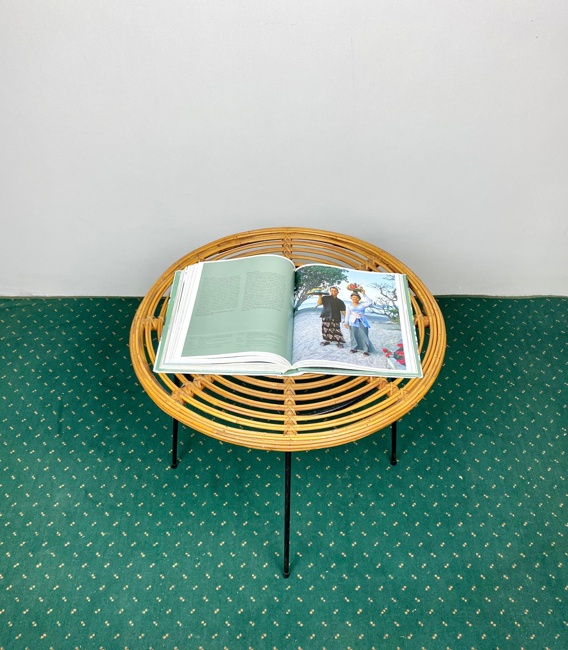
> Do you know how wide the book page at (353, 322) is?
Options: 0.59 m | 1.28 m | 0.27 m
0.27 m
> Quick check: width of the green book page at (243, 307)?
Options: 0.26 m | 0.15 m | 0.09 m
0.26 m
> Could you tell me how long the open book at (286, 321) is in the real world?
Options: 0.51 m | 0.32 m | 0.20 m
0.51 m
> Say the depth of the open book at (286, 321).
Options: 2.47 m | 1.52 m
1.52 m
